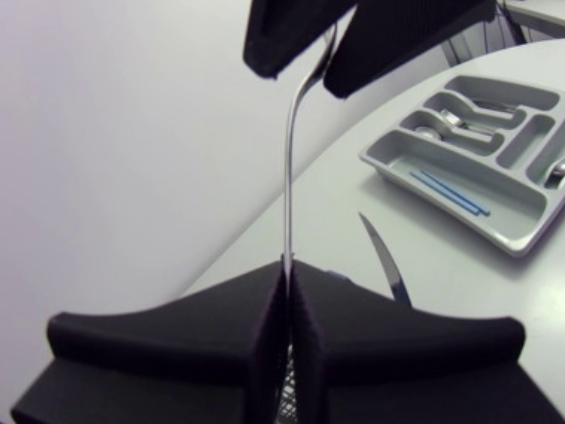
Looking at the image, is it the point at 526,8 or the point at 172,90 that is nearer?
the point at 172,90

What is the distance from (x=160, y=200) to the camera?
677 mm

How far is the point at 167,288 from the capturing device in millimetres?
713

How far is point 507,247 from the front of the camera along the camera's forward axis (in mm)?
300

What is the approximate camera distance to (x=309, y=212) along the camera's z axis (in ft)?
2.147

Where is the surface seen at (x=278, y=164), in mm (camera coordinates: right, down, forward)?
(-11, -111, 796)

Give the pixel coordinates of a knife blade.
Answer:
[386,256]

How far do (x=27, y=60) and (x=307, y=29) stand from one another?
2.316 feet

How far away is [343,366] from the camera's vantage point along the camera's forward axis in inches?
1.61

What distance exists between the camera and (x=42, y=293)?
57.3 centimetres

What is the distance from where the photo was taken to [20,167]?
51.9cm

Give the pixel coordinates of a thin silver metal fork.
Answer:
(289, 157)

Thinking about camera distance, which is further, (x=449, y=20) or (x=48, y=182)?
(x=48, y=182)

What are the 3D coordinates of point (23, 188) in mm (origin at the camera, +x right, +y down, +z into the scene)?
(-518, -31, 529)

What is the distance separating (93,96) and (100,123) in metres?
0.058

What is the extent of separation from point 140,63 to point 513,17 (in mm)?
1244

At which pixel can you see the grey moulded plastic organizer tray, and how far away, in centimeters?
(495, 241), 31.6 centimeters

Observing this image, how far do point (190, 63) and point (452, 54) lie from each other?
0.665m

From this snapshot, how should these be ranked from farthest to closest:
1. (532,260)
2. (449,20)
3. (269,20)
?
(532,260) → (449,20) → (269,20)

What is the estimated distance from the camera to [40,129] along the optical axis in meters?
0.530
